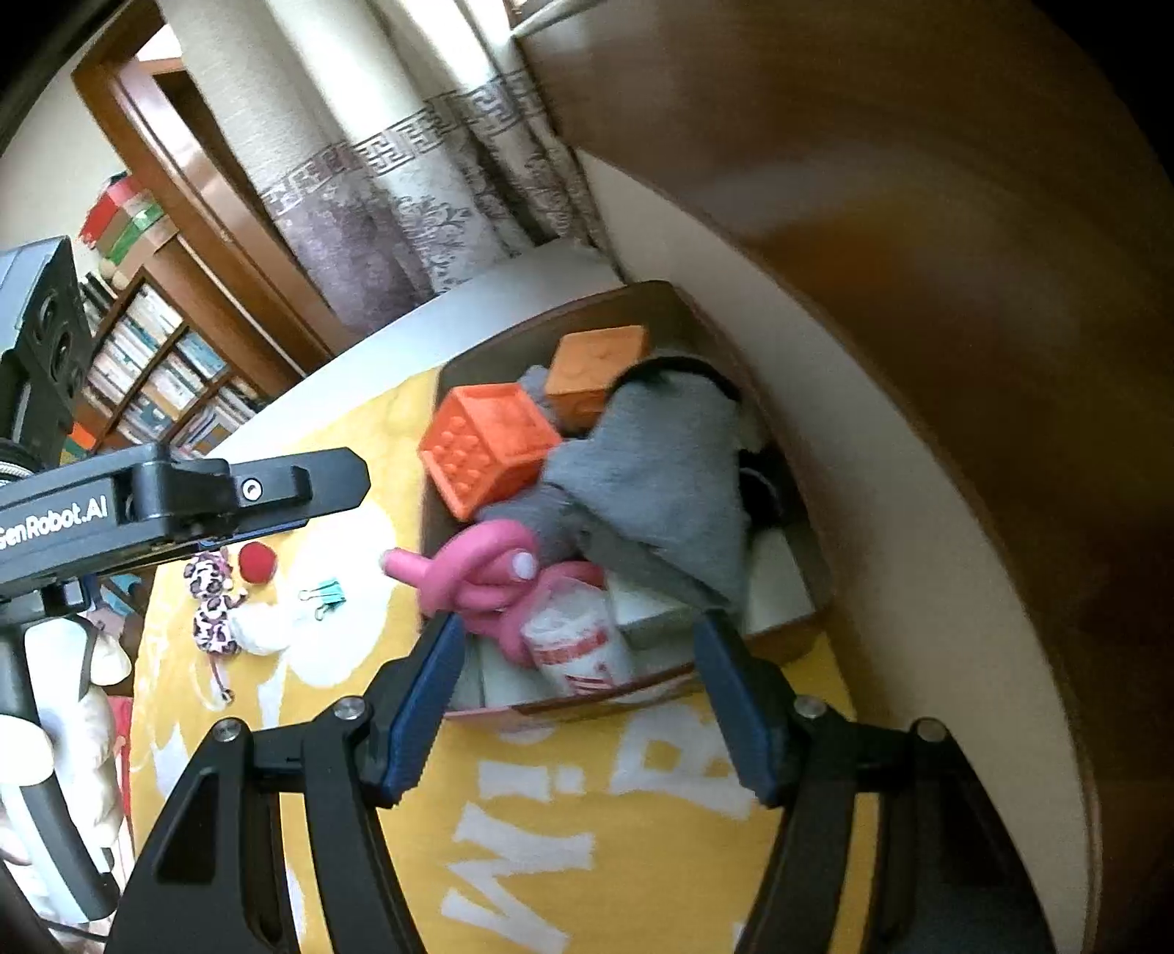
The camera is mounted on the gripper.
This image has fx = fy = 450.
[request] Grasp planning: width of the orange block at x=486, y=442 (inches)?
[reply] Something like 2.8 in.
